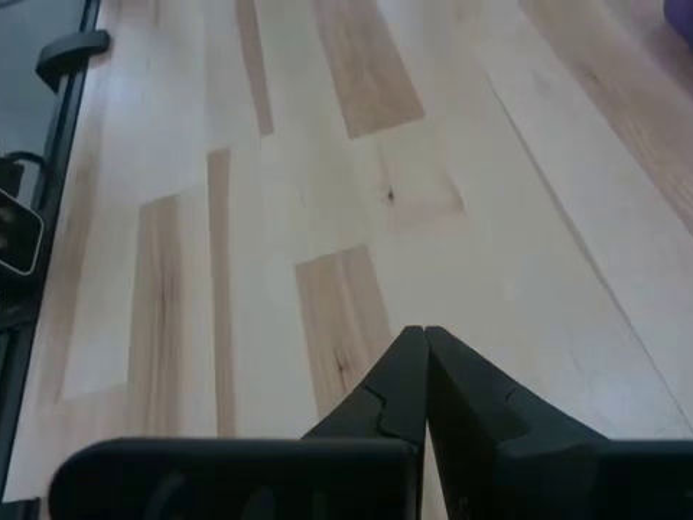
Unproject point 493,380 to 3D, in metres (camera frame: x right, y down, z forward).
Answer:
(0.024, 0.020, 0.074)

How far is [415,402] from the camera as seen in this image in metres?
0.068

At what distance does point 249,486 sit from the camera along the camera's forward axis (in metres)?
0.036

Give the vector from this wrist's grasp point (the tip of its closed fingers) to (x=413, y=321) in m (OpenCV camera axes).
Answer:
(0.012, 0.008, 0.097)

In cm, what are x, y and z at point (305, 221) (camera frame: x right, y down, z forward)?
(-2.1, -2.0, 25.0)

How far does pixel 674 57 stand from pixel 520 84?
0.086 m

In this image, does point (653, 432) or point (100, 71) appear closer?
point (653, 432)

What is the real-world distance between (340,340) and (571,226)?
119mm

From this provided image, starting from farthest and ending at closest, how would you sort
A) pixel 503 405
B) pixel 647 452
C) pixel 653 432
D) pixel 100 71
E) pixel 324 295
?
pixel 100 71, pixel 324 295, pixel 653 432, pixel 503 405, pixel 647 452

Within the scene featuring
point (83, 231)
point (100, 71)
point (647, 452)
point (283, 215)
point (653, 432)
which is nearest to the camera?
point (647, 452)

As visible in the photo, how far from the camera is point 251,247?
0.249m

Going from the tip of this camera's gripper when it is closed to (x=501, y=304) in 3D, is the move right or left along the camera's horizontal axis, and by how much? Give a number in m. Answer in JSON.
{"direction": "right", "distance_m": 0.050}

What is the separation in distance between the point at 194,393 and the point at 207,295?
0.050 metres

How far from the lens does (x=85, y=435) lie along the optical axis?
0.703ft

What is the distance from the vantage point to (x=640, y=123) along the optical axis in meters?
0.232

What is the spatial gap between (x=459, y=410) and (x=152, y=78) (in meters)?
0.363

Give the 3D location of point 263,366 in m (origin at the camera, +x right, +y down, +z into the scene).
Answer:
(-0.037, 0.047, 0.212)

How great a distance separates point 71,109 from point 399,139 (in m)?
0.255

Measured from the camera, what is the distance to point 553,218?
8.47 inches

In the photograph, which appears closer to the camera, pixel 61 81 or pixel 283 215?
pixel 283 215

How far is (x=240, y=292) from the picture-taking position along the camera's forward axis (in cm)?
23.6

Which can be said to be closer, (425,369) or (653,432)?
(425,369)

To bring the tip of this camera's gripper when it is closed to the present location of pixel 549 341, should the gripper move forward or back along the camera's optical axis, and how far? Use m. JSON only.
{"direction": "forward", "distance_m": 0.078}

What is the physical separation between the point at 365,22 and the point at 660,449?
1.158 ft

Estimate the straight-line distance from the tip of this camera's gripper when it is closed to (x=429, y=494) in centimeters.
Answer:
9.0

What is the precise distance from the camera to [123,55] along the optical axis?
0.385 m

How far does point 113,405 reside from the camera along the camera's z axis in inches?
8.63
